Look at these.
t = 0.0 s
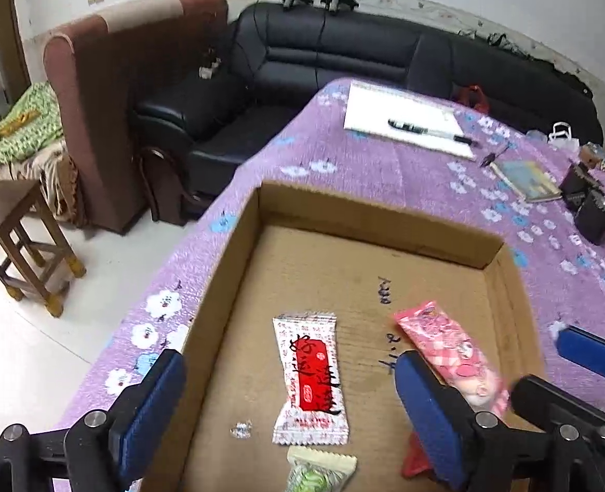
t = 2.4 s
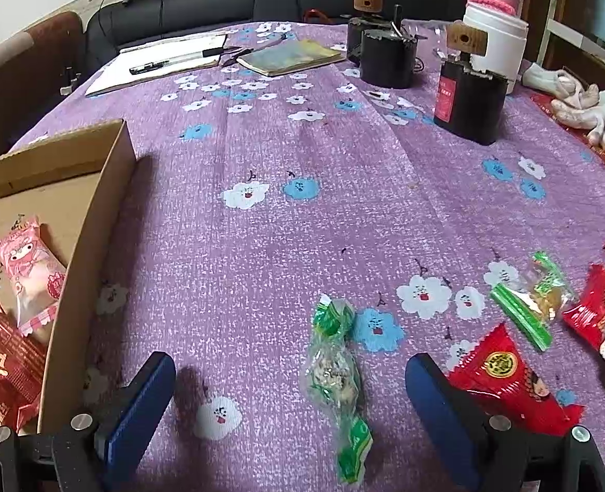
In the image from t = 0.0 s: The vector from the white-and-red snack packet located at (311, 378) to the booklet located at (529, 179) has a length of 0.424 m.
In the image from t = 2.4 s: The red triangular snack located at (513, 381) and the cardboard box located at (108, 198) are 0.211 m apart.
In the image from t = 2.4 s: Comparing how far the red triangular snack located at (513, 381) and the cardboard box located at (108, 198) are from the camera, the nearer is the red triangular snack.
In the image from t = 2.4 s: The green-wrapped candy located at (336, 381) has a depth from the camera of 0.103 m.
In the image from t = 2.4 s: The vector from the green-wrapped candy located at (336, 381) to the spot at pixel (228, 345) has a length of 0.048 m.
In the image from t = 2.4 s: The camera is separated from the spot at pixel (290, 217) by 0.168 m.
